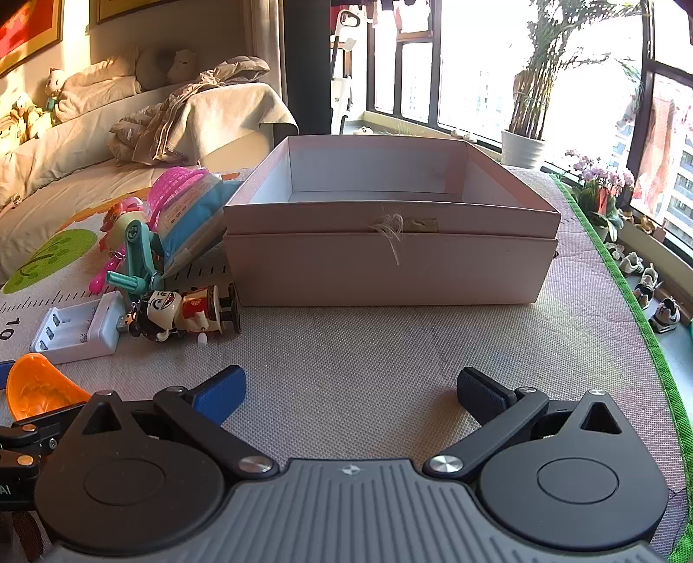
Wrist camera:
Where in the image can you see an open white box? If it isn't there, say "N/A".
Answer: <390, 269>
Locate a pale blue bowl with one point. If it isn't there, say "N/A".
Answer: N/A
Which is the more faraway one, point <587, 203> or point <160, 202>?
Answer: point <587, 203>
